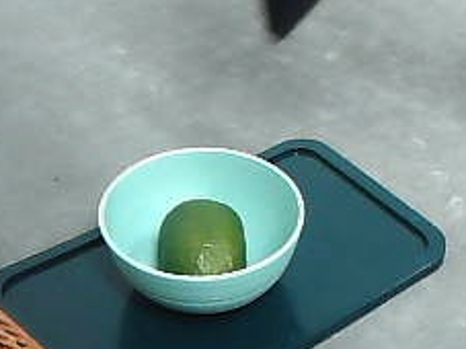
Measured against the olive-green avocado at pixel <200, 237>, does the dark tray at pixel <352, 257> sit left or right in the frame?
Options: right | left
right
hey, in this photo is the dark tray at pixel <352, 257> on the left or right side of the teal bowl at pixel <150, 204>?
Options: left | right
right
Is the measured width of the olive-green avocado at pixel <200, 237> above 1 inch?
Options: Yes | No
Yes
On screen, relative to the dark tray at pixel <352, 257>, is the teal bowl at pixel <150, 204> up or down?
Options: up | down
up
